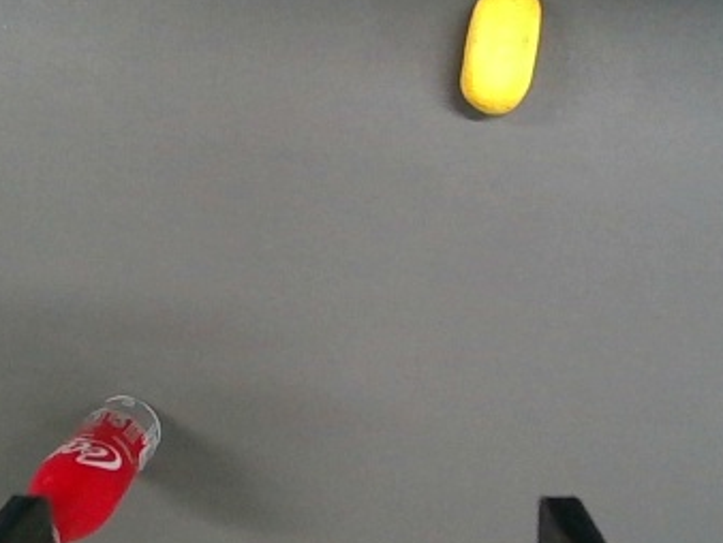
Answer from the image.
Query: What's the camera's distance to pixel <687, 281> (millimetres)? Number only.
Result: 592
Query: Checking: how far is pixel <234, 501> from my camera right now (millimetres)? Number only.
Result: 617
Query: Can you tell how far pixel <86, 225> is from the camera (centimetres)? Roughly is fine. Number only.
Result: 57
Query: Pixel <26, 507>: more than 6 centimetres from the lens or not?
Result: yes
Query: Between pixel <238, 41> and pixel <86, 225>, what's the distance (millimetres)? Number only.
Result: 162
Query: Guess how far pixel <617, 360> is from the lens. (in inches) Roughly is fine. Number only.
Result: 24
